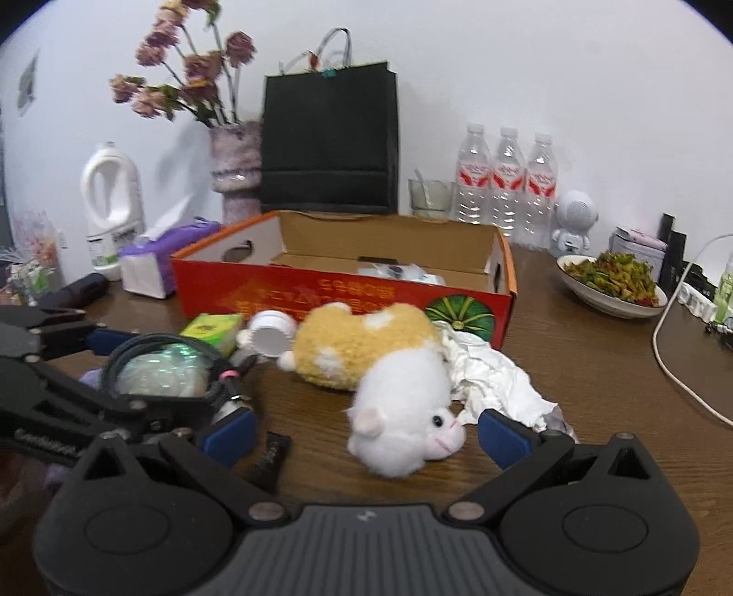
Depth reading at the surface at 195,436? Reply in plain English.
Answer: Approximately 9.6 centimeters.
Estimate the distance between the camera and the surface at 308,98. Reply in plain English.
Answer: The camera is 51.2 centimeters from the surface at 308,98.
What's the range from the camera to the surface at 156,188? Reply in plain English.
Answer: Looks like 82.9 centimeters.
